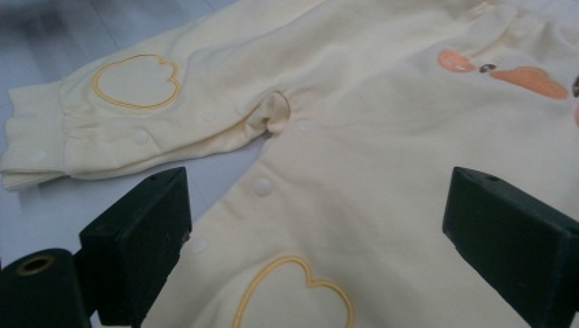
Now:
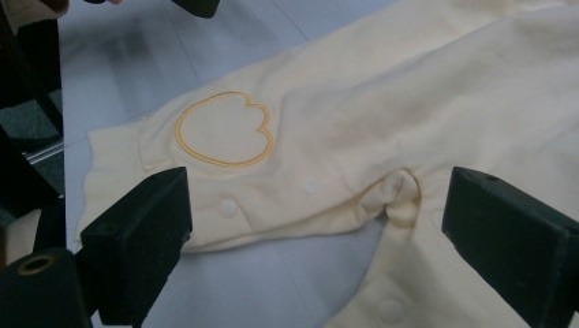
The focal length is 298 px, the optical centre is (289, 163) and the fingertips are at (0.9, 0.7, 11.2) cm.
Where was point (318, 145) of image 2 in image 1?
[215, 84]
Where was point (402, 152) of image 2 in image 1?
[280, 83]
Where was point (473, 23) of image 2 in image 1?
out of view
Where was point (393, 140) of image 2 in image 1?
[276, 77]
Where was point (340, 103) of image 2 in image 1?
[232, 52]
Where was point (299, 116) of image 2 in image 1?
[200, 65]
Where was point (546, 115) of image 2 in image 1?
[391, 54]
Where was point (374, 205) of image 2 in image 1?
[256, 121]
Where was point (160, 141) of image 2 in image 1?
[78, 91]
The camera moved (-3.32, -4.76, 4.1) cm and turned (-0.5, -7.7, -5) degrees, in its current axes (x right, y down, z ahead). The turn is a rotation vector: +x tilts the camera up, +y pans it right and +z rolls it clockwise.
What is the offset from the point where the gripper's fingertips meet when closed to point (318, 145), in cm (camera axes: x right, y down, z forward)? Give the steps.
Same point in image 1: (215, 84)
Lens distortion: small
With the camera's turn undone = (215, 84) rotated by (0.5, 7.7, 5) degrees = (263, 79)
Parallax in y = 79 − 145 = -66 px
Pixels from centre = 79 − 163 = -84 px
Depth = (focal length × move down − pixels from centre × move ahead) / parallax = (298 × (-4.76) − (-84) × 4.1) / (-66) = (-1418.48 − (-344.4)) / (-66) = -1074.08 / (-66) = 16.3 cm
Right of the camera = (x − centre x) × depth / focal length = (318 − 289) × 16.3 / 298 = 1.6 cm
Down from the camera = (y − centre y) × depth / focal length = (145 − 163) × 16.3 / 298 = -1.0 cm
Offset = (right, down, depth) − fingertips = (1.6, -1.0, 16.3) − (0.9, 0.7, 11.2) = (0.7, -1.7, 5.1) cm
Between the fingers? no
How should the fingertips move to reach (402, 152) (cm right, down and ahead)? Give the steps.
Same point in image 1: (280, 83)
Lens distortion: small
With the camera's turn undone = (280, 83) rotated by (0.5, 7.7, 5) degrees = (327, 81)
Parallax in x = 327 − 402 = -75 px
Pixels from centre = 327 − 289 = 38 px
Depth = (focal length × move right − pixels from centre × move ahead) / parallax = (298 × (-3.32) − 38 × 4.1) / (-75) = (-989.36 − 155.8) / (-75) = -1145.16 / (-75) = 15.3 cm
Right of the camera = (x − centre x) × depth / focal length = (402 − 289) × 15.3 / 298 = 5.8 cm
Down from the camera = (y − centre y) × depth / focal length = (152 − 163) × 15.3 / 298 = -0.6 cm
Offset = (right, down, depth) − fingertips = (5.8, -0.6, 15.3) − (0.9, 0.7, 11.2) = (4.9, -1.3, 4.1) cm
Between the fingers? no
